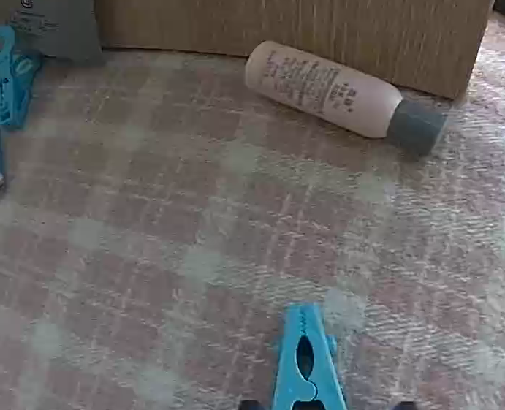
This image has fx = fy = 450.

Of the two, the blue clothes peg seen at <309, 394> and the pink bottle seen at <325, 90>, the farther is the pink bottle.
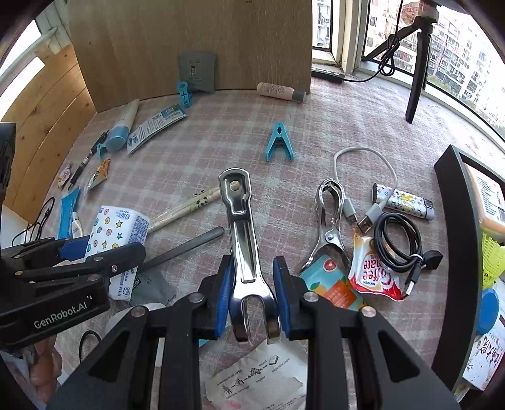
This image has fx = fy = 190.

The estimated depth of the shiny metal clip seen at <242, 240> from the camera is 10.8 cm.
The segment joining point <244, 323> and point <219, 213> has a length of 11.3 cm.
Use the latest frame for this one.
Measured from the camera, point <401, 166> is 17.5 cm away.
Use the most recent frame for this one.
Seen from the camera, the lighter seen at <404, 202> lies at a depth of 14.8 cm.
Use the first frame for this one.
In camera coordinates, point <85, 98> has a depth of 18.7 cm.
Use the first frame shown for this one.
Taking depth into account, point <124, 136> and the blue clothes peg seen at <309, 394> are 11.9 cm apart.
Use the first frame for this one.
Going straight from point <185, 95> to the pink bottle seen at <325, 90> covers 5.9 cm.
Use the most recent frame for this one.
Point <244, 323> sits 8.9 cm from the camera.
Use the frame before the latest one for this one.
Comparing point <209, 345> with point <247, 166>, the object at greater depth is point <247, 166>.
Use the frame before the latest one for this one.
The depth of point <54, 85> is 19.6 cm.
